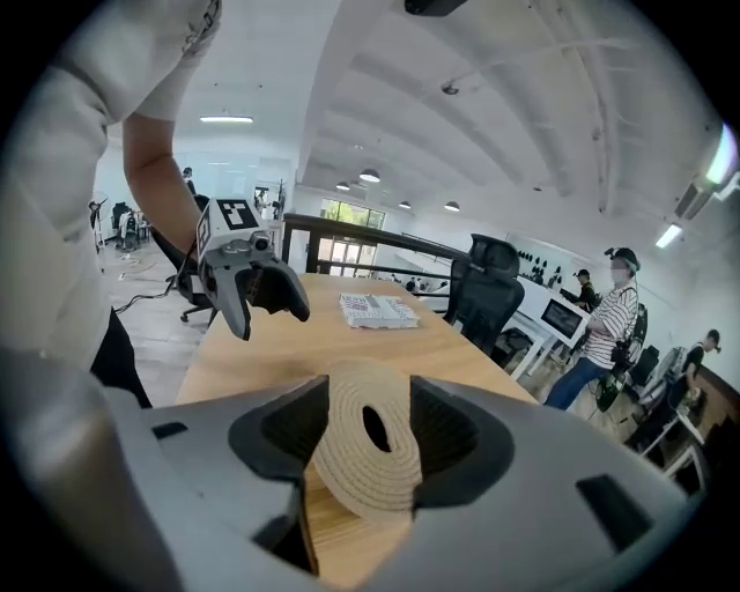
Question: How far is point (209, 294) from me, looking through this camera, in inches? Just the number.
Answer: 7.9

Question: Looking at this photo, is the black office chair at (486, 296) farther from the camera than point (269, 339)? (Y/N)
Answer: Y.

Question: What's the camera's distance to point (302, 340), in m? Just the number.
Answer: 0.404

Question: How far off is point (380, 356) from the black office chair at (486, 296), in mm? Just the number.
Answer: 748

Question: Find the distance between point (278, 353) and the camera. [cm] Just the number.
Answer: 34.6

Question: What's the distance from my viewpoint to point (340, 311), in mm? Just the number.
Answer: 577

